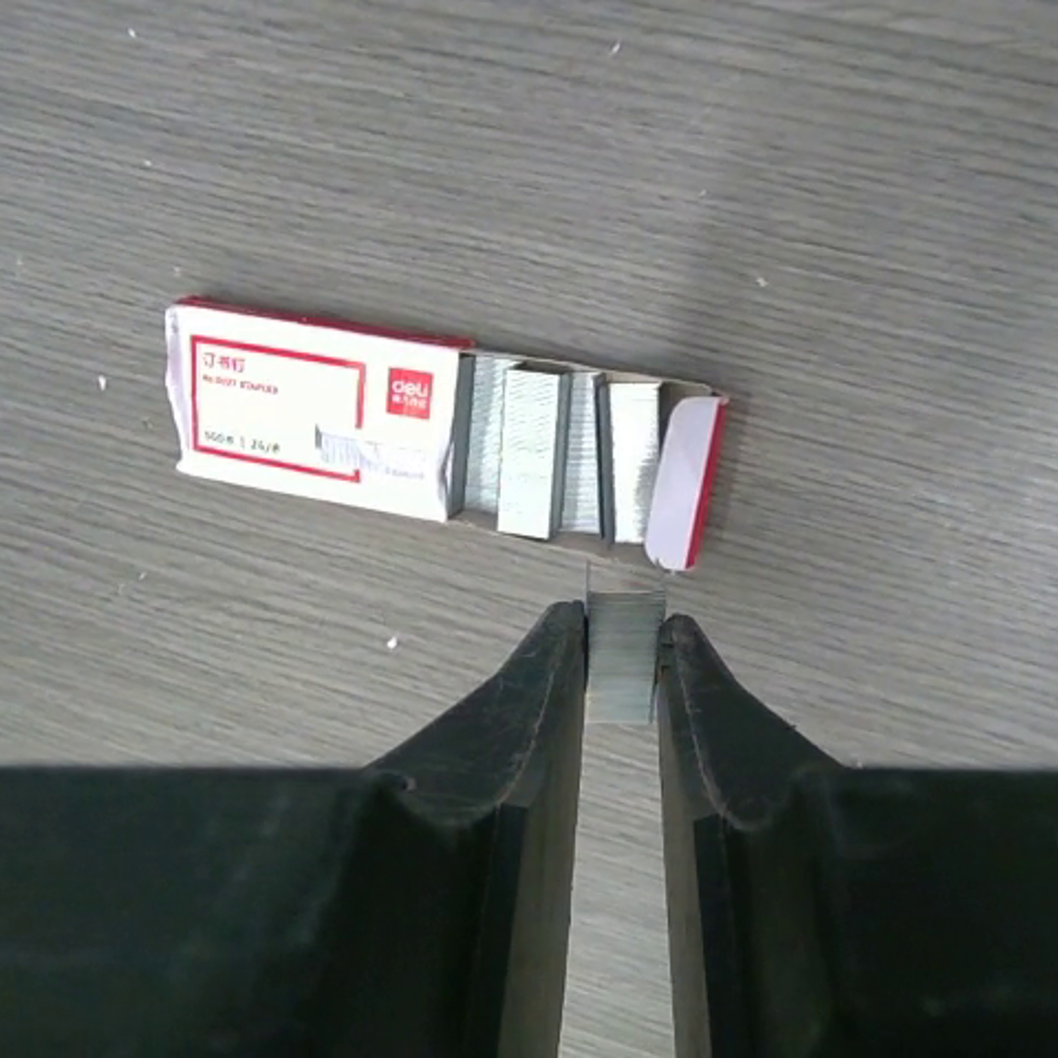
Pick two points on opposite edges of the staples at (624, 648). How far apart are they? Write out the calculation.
Actual span ≈ 2.4 cm
Edge pixels: (623, 724), (626, 592)
Span in the image = sqrt((626 - 623)^2 + (724 - 592)^2) = 132 px
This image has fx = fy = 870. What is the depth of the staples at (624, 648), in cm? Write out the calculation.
Distance = focal length * actual span / span in the image = 870 * 2.4 / 132 = 15.8 cm
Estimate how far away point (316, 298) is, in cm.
19.3
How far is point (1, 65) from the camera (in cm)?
19.1
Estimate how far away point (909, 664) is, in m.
0.191
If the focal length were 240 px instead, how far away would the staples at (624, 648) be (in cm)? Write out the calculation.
Distance = focal length * actual span / span in the image = 240 * 2.4 / 132 = 4.4 cm
